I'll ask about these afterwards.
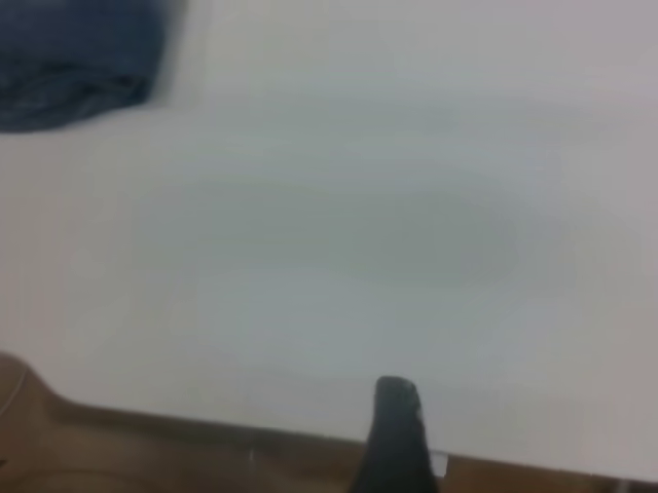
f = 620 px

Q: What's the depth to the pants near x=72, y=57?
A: 0.451 meters or so.
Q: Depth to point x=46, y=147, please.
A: Its depth is about 0.456 meters.
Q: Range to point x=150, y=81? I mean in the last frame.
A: About 0.452 meters.
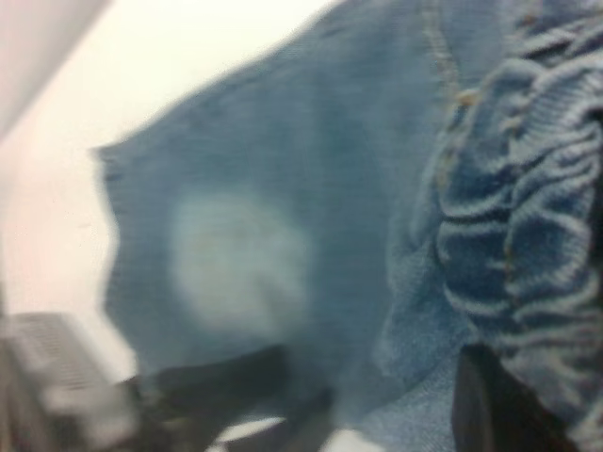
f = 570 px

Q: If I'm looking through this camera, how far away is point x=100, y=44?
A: 0.569 meters.
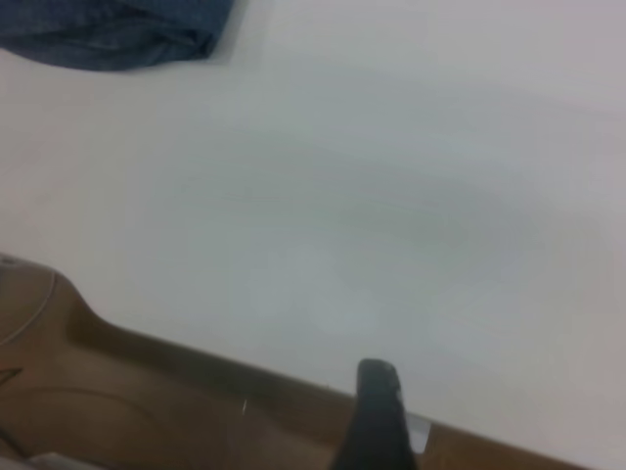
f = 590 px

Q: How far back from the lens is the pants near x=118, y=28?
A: Depth: 0.460 meters.
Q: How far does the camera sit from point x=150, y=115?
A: Maybe 0.455 meters.
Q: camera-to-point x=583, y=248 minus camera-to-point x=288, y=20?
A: That's about -0.071 meters.
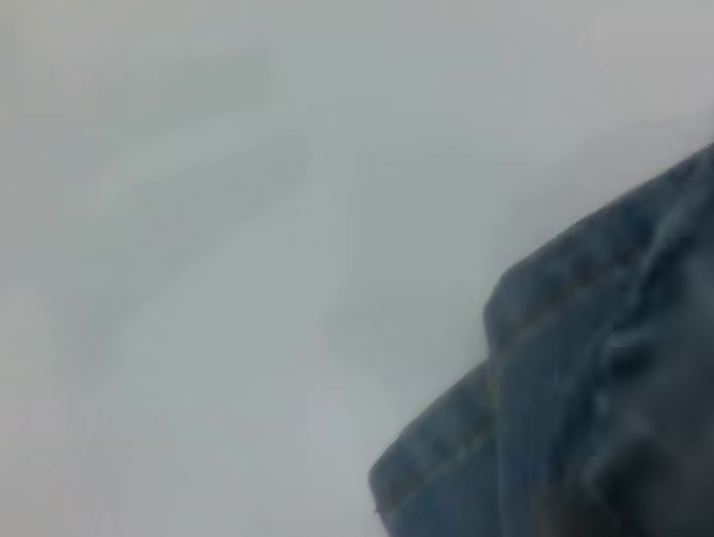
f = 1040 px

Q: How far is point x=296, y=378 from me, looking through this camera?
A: It's about 0.314 meters away.
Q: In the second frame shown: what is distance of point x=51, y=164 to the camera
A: Point x=51, y=164 sits about 0.705 meters away.
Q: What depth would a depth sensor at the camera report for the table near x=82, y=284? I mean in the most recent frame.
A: The table near x=82, y=284 sits about 0.377 meters away.
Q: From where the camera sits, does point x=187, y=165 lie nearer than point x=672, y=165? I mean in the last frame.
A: No
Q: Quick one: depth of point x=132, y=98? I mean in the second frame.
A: About 0.517 meters from the camera.
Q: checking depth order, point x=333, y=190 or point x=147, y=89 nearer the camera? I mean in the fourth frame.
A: Point x=333, y=190, I think.
